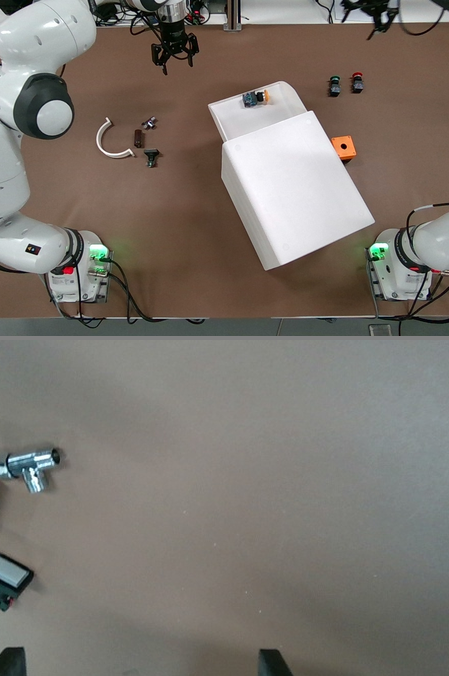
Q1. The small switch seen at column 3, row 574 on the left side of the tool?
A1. yes

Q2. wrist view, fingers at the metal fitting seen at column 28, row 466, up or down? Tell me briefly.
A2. Move the hand up.

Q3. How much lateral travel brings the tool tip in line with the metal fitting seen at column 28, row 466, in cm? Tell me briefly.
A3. My estimate is 11.4 centimetres left.

